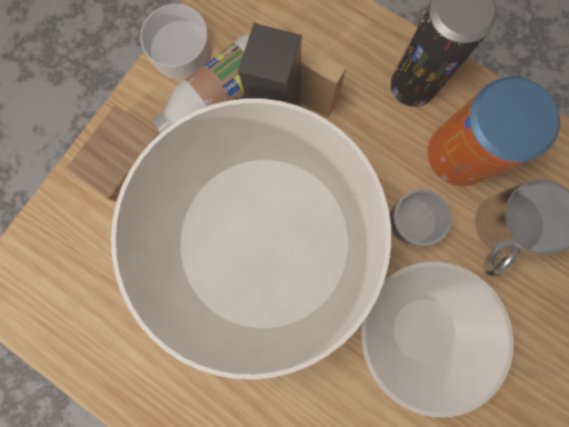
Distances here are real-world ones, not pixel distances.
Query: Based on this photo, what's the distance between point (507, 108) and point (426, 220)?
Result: 5.5 inches
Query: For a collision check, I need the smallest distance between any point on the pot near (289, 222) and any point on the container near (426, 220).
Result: 1.4 inches
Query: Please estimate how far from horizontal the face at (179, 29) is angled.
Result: 0 deg
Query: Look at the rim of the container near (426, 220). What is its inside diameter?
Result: 2.0 inches
